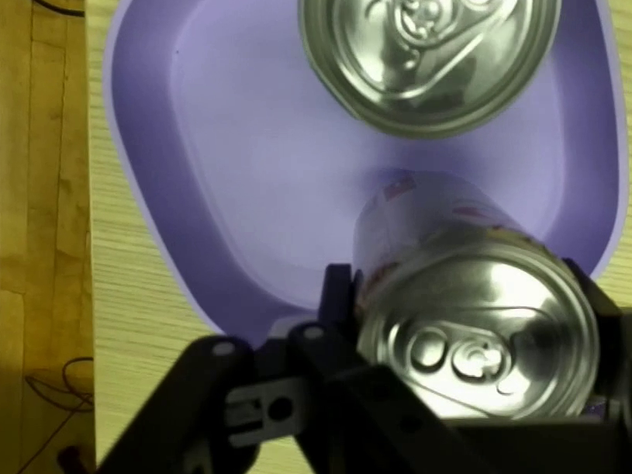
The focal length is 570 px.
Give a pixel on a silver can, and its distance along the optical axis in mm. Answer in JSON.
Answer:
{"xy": [480, 330], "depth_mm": 132}

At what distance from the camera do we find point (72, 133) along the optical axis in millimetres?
1053

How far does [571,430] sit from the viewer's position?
0.302ft

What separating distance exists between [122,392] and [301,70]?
7.59 inches

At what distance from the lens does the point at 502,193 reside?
0.779 ft

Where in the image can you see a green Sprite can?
(429, 43)

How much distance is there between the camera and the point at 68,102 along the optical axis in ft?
3.382

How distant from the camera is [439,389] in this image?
135 millimetres

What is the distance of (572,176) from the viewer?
0.747 ft

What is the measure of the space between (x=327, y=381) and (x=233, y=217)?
16.4 centimetres

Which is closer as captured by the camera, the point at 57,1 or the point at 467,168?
the point at 467,168

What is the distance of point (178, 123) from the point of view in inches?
9.32

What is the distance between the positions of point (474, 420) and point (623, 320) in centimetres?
4.9

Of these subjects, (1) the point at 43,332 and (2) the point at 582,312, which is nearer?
(2) the point at 582,312

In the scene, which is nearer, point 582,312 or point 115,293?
point 582,312

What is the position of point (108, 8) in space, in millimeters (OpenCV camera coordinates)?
(-81, -90, 228)

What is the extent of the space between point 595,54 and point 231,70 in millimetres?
137

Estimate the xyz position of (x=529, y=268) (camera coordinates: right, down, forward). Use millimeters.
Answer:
(49, 7, 129)

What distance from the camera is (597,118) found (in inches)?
8.33
